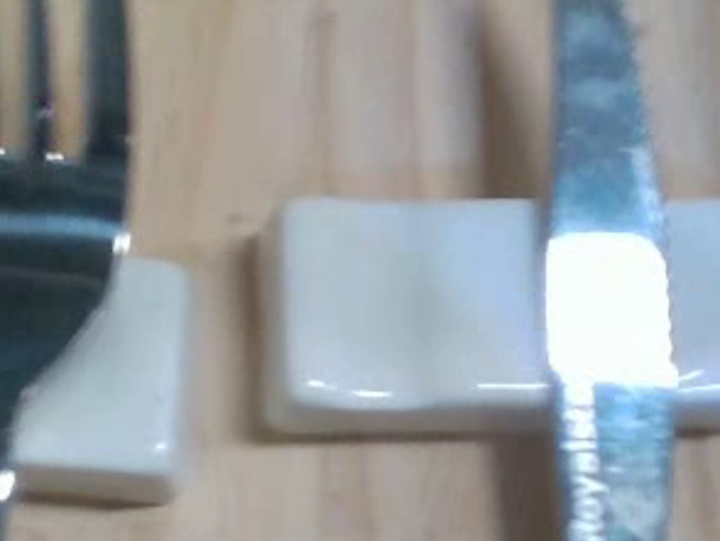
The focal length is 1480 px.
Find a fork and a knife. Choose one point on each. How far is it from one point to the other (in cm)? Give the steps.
Fork: at (8, 241), depth ≈ 20.0 cm
Knife: at (606, 277), depth ≈ 21.8 cm
Gap across the image ≈ 8.4 cm
Depth gap = 21.8 - 20.0 = 1.8 cm
Total distance = sqrt(gap across the image^2 + depth gap^2) = sqrt(8.4^2 + 1.8^2) = 8.6 cm
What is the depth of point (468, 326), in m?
0.21
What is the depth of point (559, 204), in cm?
22.0
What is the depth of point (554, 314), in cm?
21.6
